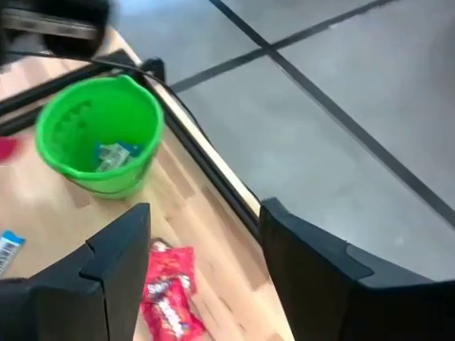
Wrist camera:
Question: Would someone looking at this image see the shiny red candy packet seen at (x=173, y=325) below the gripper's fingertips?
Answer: yes

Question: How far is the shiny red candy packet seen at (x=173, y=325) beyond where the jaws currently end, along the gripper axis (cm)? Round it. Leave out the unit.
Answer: 20

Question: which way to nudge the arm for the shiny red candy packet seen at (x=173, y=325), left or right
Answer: left

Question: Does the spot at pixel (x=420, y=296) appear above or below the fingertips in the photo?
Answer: below

